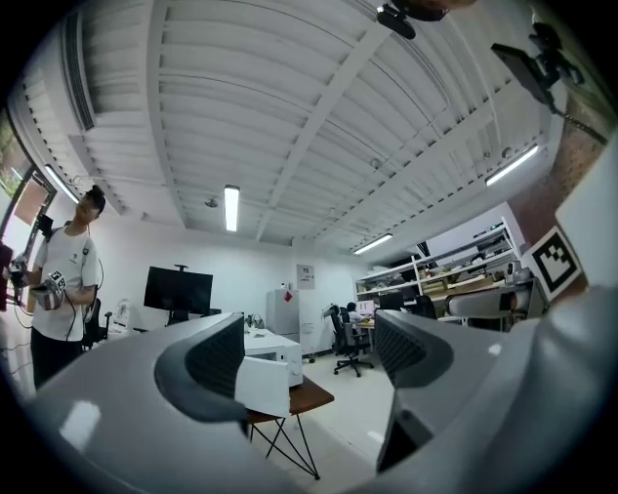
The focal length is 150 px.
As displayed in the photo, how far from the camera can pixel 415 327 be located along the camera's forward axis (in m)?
0.052

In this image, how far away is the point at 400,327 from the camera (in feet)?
0.190

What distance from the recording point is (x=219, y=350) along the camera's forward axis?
0.053 m

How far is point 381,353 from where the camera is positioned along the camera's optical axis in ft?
0.235

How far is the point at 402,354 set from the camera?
5.4 centimetres

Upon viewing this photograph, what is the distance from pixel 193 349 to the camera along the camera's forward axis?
39mm

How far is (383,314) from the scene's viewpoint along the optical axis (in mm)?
75

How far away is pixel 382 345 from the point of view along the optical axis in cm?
7.2

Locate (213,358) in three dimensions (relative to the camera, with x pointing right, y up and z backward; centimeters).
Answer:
(-4.2, -4.9, -4.9)

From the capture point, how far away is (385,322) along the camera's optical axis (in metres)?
0.071
